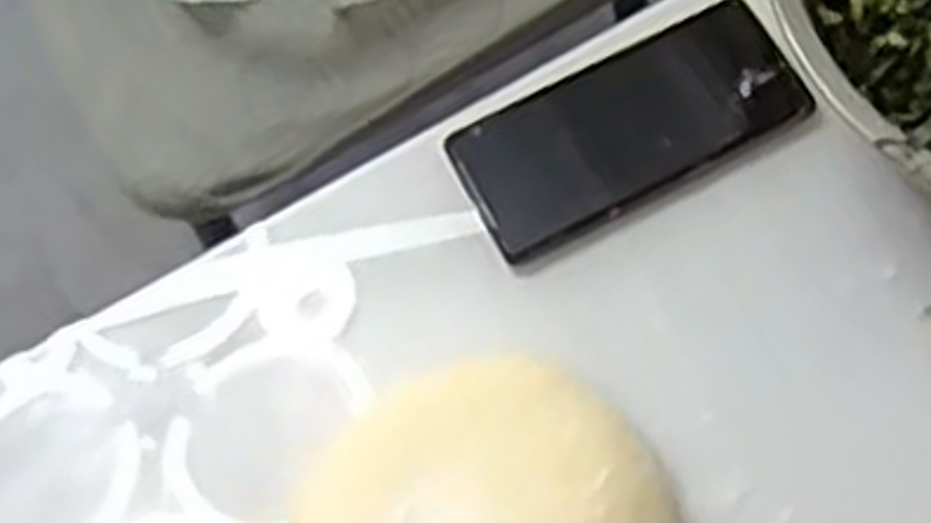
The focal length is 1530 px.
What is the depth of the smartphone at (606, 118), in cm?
69.7
